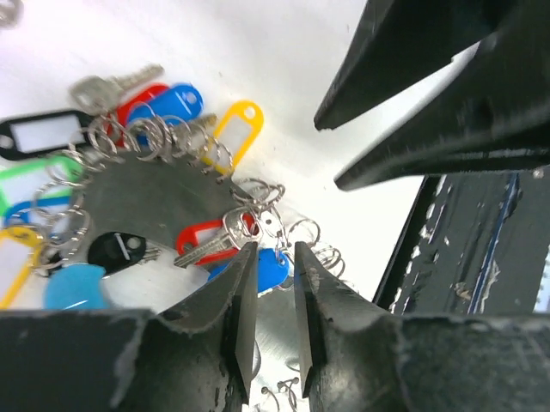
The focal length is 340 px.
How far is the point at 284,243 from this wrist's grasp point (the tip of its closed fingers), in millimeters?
60

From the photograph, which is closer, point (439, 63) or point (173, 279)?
point (439, 63)

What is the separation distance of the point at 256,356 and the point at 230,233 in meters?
0.073

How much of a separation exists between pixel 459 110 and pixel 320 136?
0.146 m

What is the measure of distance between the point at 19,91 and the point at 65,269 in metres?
0.101

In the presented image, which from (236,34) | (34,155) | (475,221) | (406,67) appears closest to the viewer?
(406,67)

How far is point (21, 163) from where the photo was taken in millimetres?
174

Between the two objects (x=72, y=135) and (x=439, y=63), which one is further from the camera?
(x=72, y=135)

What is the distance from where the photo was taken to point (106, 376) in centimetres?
3.0

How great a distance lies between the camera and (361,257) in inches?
8.80

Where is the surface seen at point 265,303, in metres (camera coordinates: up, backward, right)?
(-0.058, -0.199, -0.009)

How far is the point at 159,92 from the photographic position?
198mm

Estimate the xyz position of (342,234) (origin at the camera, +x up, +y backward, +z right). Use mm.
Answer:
(-19, -222, 41)

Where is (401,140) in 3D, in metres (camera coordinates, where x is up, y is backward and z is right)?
(0.021, -0.108, 0.039)

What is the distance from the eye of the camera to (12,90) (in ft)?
0.586

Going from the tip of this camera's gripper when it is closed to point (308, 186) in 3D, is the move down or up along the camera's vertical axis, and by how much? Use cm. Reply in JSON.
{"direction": "up", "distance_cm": 3.1}

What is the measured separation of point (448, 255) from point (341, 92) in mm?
167

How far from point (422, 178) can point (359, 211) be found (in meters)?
0.061

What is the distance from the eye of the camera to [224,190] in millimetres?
196

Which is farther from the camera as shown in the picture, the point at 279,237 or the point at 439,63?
the point at 279,237

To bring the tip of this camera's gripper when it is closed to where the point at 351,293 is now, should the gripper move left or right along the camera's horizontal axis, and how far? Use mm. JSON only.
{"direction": "right", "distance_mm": 21}

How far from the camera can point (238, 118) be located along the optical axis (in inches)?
8.40

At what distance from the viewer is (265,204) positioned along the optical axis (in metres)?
0.207

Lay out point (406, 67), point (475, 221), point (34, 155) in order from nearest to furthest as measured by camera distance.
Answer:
point (406, 67) → point (34, 155) → point (475, 221)

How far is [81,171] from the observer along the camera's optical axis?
0.180 metres

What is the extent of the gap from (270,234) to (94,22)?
16.5 centimetres

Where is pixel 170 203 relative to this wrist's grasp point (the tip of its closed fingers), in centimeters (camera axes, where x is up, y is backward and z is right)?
(2.0, -3.7, -5.9)
